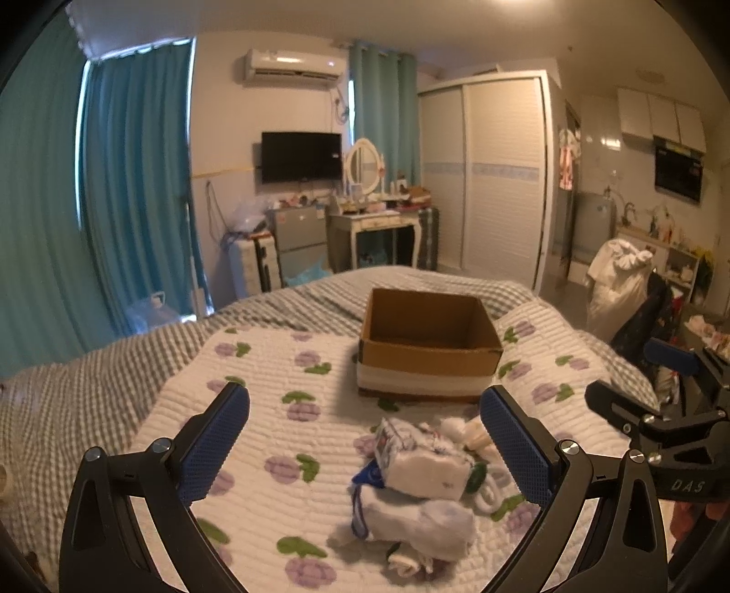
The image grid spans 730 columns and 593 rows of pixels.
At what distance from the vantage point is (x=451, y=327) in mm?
559

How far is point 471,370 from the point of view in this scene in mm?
388

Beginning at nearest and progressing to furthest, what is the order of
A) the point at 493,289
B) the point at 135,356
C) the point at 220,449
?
the point at 220,449, the point at 135,356, the point at 493,289

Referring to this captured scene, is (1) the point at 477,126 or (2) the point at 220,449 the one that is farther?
(1) the point at 477,126

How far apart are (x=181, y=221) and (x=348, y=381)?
2.000 metres

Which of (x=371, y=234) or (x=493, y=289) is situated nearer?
(x=493, y=289)

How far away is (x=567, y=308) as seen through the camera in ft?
6.720

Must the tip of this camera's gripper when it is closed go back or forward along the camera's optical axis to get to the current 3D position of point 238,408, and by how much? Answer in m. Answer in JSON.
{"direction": "back", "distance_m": 0.033}

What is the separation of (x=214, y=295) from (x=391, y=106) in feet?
7.874

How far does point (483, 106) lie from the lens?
1849 mm

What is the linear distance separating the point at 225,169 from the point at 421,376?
6.869ft

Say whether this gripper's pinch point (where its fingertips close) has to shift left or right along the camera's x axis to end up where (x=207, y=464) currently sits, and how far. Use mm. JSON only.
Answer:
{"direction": "left", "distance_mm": 49}

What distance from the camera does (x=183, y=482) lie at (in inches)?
2.15

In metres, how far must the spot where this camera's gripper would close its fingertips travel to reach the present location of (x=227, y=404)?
0.063

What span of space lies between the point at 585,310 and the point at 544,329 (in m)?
2.232

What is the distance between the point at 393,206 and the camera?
94.29 inches

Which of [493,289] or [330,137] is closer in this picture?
[493,289]

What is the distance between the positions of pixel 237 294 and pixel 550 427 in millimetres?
2087

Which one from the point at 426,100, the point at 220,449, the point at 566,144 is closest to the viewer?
the point at 220,449

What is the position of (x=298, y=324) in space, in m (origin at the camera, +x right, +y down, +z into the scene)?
(-0.137, 0.040, 0.601)

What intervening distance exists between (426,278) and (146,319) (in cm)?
167.2

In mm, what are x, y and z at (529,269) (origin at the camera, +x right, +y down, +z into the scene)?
(1422, -314, 2080)

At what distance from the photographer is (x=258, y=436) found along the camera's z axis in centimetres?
33.6

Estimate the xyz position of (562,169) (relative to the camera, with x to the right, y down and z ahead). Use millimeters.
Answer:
(1738, -1182, 1764)

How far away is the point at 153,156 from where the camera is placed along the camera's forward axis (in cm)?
140.2

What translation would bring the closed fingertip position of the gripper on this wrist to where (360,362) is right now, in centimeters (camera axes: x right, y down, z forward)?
(-0.1, 4.7, 27.3)

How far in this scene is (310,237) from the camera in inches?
79.22
